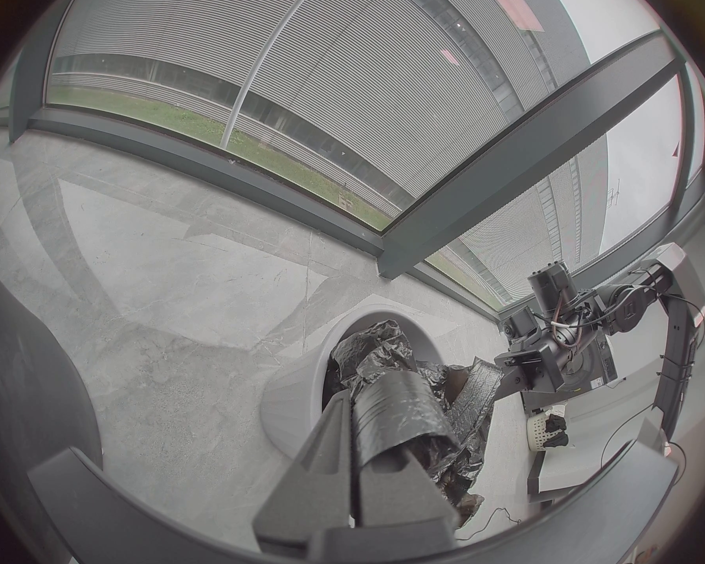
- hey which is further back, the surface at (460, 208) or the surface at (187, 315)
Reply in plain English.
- Of the surface at (460, 208) and the surface at (187, 315), the one sitting further away is the surface at (460, 208).
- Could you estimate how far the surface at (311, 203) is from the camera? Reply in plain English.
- Relative to the camera, the surface at (311, 203) sits at a depth of 0.581m.
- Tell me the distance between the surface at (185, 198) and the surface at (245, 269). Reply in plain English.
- The actual distance between the surface at (185, 198) and the surface at (245, 269) is close to 0.235m.
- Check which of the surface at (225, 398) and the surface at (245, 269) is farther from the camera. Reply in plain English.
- Of the surface at (225, 398) and the surface at (245, 269), the one with the larger depth is the surface at (245, 269).
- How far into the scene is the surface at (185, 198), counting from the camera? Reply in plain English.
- Relative to the camera, the surface at (185, 198) sits at a depth of 0.371m.
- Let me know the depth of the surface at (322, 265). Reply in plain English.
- The camera sees the surface at (322, 265) at a depth of 0.553m.
